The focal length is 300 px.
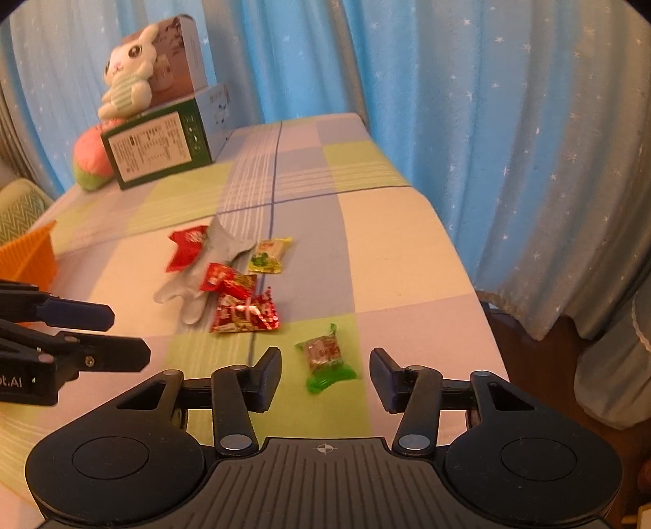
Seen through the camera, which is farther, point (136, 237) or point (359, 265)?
point (136, 237)

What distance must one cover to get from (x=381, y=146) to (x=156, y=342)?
0.71 m

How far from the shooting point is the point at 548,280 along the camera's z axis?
839 mm

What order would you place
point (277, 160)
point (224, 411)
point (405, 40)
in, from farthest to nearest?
point (405, 40) → point (277, 160) → point (224, 411)

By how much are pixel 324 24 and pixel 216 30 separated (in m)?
0.25

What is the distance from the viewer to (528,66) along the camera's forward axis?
46.5 cm

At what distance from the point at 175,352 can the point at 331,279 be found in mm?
140

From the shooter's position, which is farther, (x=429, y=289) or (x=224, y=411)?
(x=429, y=289)

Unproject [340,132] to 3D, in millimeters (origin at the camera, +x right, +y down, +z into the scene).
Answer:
(30, -277, 518)

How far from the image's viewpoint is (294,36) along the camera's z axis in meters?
0.58

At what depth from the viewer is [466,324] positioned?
0.20m

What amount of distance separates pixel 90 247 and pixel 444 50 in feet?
2.56

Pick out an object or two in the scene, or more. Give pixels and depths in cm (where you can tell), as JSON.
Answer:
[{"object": "orange basket", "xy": [28, 256]}, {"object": "shiny red packet", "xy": [244, 315], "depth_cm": 22.0}, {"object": "green-wrapped candy", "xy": [325, 358], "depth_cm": 18.4}, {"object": "plush bunny", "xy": [128, 77], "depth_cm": 36.5}, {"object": "green box", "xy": [156, 148], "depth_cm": 43.6}, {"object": "larger red packet", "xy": [185, 248], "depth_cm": 28.0}]

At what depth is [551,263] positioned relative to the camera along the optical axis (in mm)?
795

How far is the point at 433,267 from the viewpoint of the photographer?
24.8 cm

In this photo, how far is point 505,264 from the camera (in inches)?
36.46

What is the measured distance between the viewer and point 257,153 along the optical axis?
18.89 inches

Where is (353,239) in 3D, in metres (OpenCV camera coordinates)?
(0.027, -0.040, 0.287)
